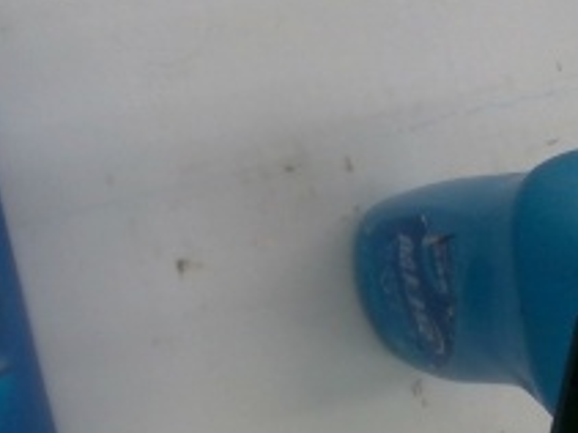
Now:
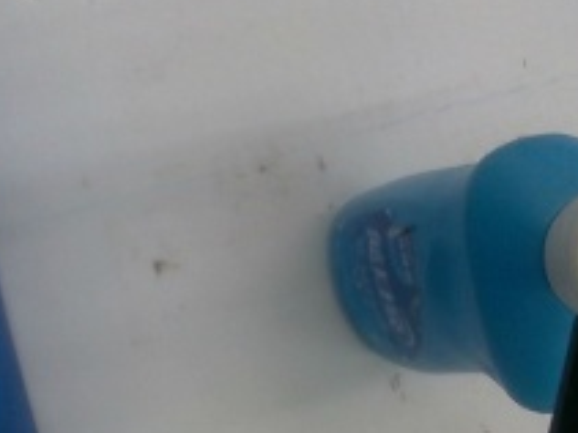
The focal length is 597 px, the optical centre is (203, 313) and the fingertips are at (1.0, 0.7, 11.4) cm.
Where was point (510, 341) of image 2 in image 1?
[552, 355]
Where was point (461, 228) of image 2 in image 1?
[507, 241]
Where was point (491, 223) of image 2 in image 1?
[540, 238]
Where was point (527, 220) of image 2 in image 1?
out of view
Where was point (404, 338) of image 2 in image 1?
[433, 346]
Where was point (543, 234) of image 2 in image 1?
out of view
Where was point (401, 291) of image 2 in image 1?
[434, 300]
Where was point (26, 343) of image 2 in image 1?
[45, 341]
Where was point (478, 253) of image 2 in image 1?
[524, 267]
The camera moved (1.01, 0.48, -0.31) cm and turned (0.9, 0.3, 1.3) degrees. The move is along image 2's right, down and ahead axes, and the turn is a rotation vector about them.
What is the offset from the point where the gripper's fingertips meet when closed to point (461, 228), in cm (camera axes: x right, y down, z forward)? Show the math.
Same point in image 1: (507, 241)
Lens distortion: small
Corrected for the turn = (507, 241) rotated by (-0.9, -0.3, -1.3) degrees = (501, 244)
Parallax in x = 501 − 461 = 40 px
Pixels from centre = 501 − 203 = 298 px
Depth = (focal length × move right − pixels from centre × move ahead) ÷ parallax = (597 × 1.01 − 298 × (-0.31)) ÷ 40 = (602.97 − (-92.38)) ÷ 40 = 695.35 ÷ 40 = 17.4 cm
Right of the camera = (x − centre x) × depth ÷ focal length = (461 − 203) × 17.4 ÷ 597 = 7.5 cm
Down from the camera = (y − centre y) × depth ÷ focal length = (228 − 313) × 17.4 ÷ 597 = -2.5 cm
From the fingertips = (right, down, depth) − fingertips = (7.5, -2.5, 17.4) − (1.0, 0.7, 11.4) = (6.5, -3.2, 6.0) cm
Between the fingers? no
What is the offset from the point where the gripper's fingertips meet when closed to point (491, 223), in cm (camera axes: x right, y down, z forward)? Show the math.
Same point in image 1: (540, 238)
Lens distortion: small
Corrected for the turn = (540, 238) rotated by (-0.9, -0.3, -1.3) degrees = (534, 240)
Parallax in x = 534 − 491 = 43 px
Pixels from centre = 534 − 203 = 331 px
Depth = (focal length × move right − pixels from centre × move ahead) ÷ parallax = (597 × 1.01 − 331 × (-0.31)) ÷ 43 = (602.97 − (-102.61)) ÷ 43 = 705.58 ÷ 43 = 16.4 cm
Right of the camera = (x − centre x) × depth ÷ focal length = (491 − 203) × 16.4 ÷ 597 = 7.9 cm
Down from the camera = (y − centre y) × depth ÷ focal length = (223 − 313) × 16.4 ÷ 597 = -2.5 cm
From the fingertips = (right, down, depth) − fingertips = (7.9, -2.5, 16.4) − (1.0, 0.7, 11.4) = (6.9, -3.2, 5.0) cm
Between the fingers? no
